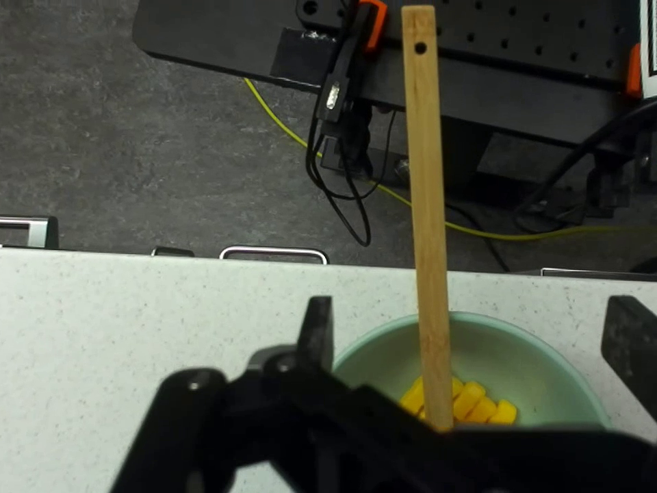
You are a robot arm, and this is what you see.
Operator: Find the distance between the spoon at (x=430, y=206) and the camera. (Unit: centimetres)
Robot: around 21.4 cm
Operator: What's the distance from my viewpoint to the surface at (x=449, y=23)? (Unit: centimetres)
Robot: around 36.8 cm
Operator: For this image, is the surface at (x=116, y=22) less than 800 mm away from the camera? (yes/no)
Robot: no
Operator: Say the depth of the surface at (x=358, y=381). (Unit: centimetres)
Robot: around 29.2 cm
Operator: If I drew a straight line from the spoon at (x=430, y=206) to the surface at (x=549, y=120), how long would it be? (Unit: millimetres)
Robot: around 206 mm
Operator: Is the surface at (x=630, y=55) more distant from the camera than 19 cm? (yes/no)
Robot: yes
